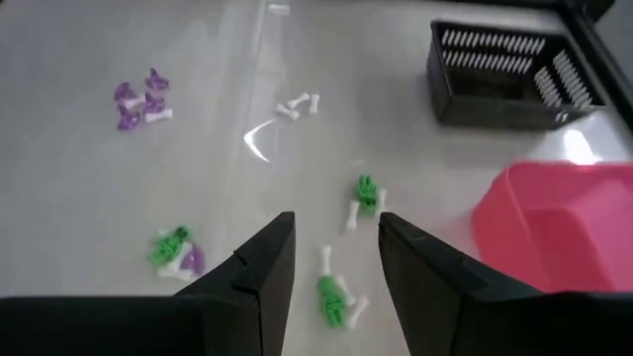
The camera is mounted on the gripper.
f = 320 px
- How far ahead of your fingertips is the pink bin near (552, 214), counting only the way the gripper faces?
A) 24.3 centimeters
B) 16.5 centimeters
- B
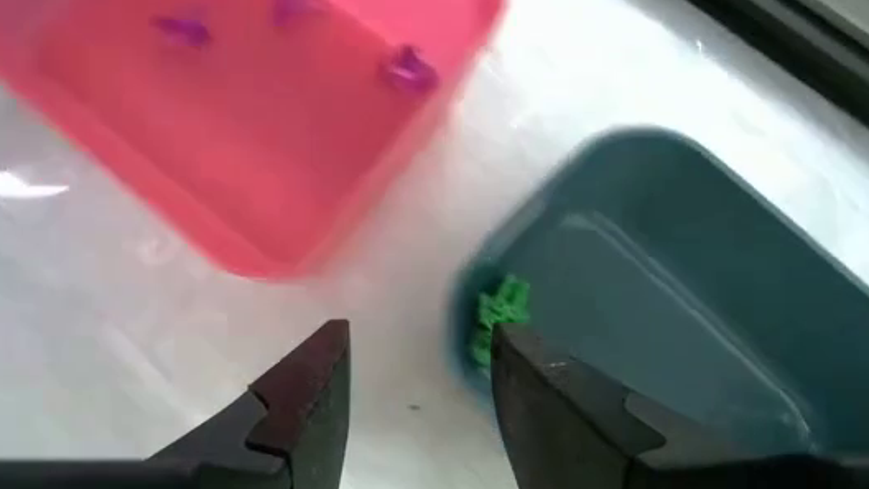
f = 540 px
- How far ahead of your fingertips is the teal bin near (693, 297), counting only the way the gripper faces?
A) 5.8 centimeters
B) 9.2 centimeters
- B
